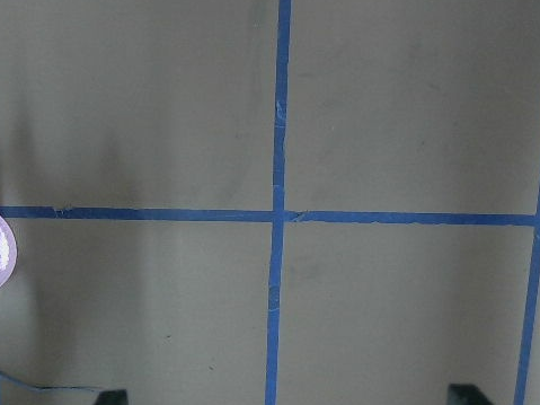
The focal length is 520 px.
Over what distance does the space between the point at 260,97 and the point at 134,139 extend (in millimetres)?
111

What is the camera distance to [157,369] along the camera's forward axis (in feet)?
1.522

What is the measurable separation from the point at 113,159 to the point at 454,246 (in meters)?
0.309

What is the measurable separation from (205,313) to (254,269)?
5.8cm

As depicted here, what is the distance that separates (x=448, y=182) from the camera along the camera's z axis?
1.537 ft

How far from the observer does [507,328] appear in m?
0.494

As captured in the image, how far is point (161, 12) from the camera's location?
0.423 m

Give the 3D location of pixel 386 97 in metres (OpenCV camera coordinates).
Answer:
(0.098, -0.089, 0.452)

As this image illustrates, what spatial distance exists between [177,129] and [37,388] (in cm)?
26.1

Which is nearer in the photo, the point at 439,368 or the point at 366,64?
the point at 366,64

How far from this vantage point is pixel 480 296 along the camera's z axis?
0.487 m

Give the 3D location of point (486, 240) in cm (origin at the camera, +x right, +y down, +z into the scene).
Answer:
(19.4, 3.5, 48.0)

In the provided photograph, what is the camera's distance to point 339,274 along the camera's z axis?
0.470 meters

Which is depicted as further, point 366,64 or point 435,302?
point 435,302

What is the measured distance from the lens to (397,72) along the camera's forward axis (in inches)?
17.73

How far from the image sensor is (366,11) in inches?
17.36

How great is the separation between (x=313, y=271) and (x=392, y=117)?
14.9 cm

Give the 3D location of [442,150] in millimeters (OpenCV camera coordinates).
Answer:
(150, -45, 464)

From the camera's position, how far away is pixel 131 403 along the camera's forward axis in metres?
0.466

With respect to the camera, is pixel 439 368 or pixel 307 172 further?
pixel 439 368

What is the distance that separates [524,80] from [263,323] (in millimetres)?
310
